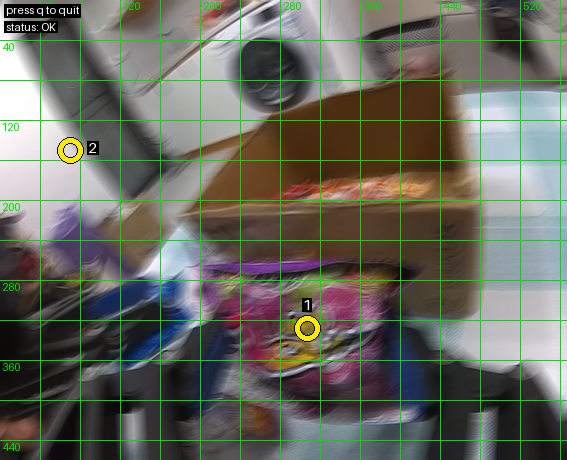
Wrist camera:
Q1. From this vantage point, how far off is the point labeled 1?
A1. 3.5 inches, roughly.

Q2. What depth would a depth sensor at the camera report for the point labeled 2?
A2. Around 51.6 inches.

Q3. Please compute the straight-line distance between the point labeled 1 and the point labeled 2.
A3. ~73.4 inches

